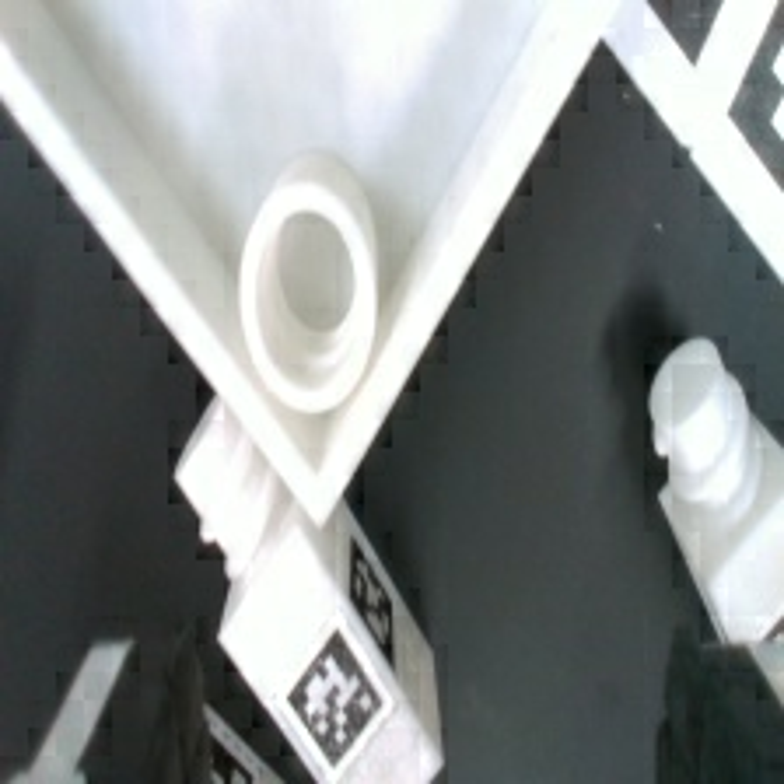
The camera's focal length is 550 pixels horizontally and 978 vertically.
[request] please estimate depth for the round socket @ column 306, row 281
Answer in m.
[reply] 0.163 m
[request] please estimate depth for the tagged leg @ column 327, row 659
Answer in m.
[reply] 0.164 m
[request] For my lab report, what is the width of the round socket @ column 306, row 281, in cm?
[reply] 3.3 cm
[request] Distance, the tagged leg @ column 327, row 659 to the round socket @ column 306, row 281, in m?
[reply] 0.063 m
